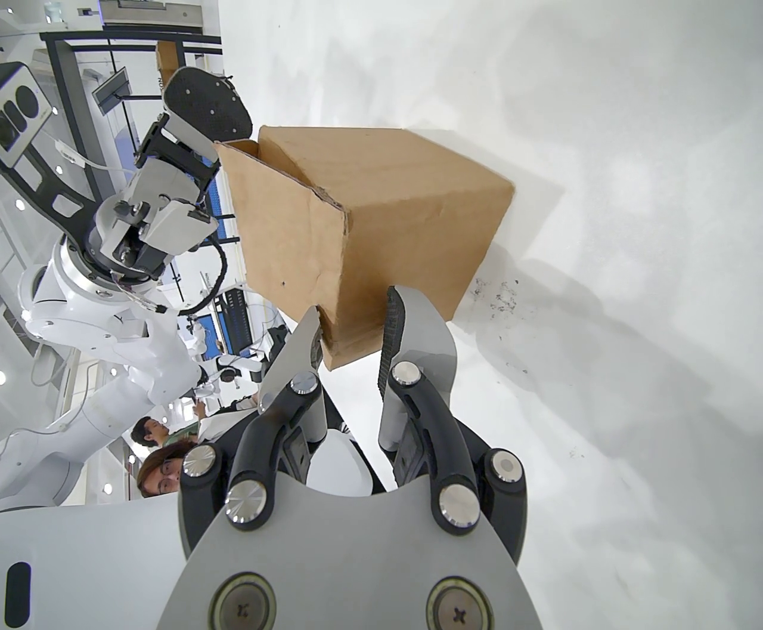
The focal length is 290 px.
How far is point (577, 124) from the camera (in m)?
0.09
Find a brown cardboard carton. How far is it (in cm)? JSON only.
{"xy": [340, 215], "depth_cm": 8.1}
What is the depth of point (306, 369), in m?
0.09
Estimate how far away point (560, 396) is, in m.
0.12
